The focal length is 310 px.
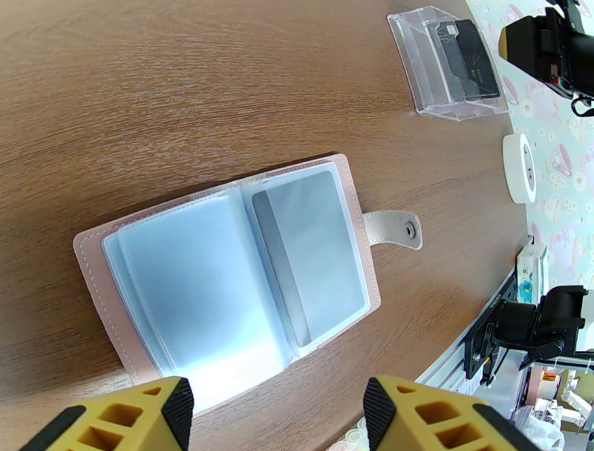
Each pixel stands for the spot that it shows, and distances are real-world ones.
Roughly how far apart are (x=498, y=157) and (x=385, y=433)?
43.8cm

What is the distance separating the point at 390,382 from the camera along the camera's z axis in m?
0.081

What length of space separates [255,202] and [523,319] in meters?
0.366

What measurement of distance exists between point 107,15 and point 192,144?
9.2 centimetres

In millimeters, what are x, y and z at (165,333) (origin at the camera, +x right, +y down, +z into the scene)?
(-49, 42, 121)

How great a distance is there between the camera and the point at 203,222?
0.423 feet

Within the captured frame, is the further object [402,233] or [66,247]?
[402,233]

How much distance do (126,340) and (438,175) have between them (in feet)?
0.873

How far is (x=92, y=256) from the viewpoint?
0.112m

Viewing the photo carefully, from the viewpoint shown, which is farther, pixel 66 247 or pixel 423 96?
pixel 423 96

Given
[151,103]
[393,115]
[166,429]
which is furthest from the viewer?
[393,115]

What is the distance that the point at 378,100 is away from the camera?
209mm

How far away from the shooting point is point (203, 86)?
0.465 feet

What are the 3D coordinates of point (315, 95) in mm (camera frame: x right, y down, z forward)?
(21, -85, 179)

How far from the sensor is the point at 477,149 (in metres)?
0.309

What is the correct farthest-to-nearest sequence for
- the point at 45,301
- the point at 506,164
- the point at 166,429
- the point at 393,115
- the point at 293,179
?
1. the point at 506,164
2. the point at 393,115
3. the point at 293,179
4. the point at 45,301
5. the point at 166,429

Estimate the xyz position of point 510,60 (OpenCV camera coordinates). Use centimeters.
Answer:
(19.9, -15.0, 17.6)

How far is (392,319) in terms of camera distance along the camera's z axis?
0.700 ft

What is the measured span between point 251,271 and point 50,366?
0.359 ft

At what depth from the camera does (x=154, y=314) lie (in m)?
0.119

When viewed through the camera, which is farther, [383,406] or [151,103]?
[151,103]

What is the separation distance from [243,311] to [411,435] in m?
0.097

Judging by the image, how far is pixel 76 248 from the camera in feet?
0.361
